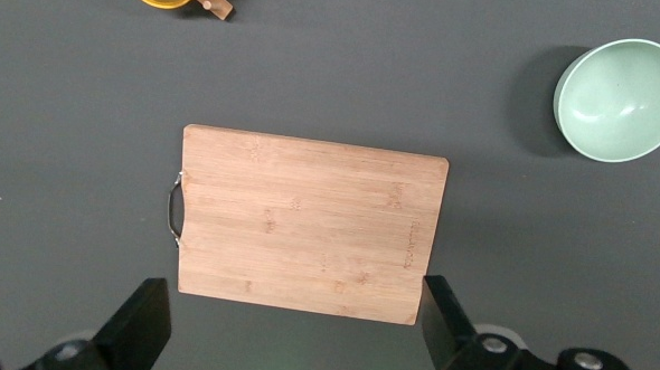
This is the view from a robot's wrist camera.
Check whether the end effector's approach axis comes within 4 centimetres of the cutting board at <310, 226>. Yes or no? -> No.
I'd like the distance from the camera to the cutting board at <310, 226>. [cm] Reply in plain English. -> The distance between the lens and the cutting board at <310, 226> is 56.4 centimetres.
